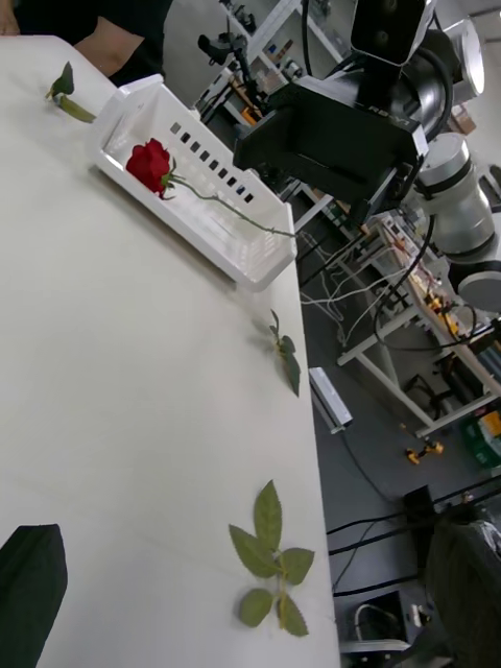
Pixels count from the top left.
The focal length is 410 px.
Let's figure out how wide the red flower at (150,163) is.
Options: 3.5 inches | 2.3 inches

2.3 inches

